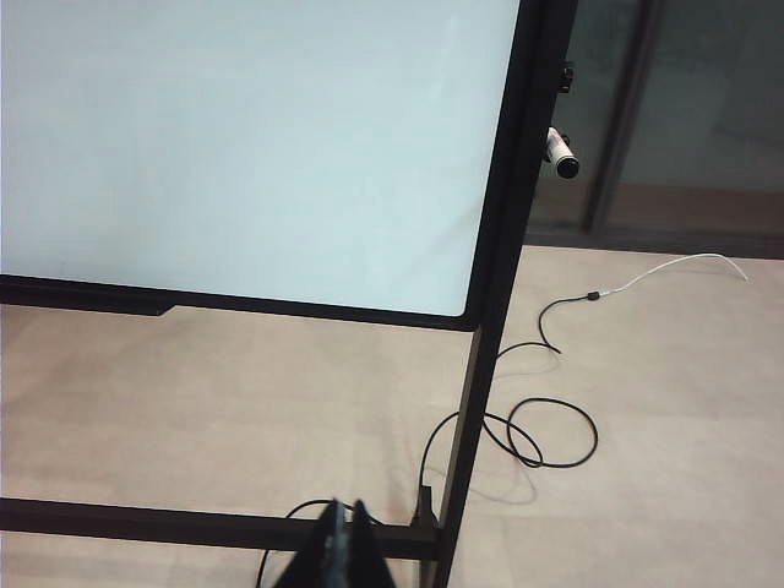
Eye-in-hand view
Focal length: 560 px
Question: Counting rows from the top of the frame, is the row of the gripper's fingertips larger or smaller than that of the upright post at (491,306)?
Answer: larger

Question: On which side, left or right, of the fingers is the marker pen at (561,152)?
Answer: right

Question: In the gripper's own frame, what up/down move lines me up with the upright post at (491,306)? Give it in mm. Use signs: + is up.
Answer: -193

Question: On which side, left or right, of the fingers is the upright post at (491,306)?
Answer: right

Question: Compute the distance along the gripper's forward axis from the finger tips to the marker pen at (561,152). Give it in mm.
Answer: 334

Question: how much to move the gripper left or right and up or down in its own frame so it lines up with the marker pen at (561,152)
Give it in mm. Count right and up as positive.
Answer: [118, -42]

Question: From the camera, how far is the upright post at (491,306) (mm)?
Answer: 503

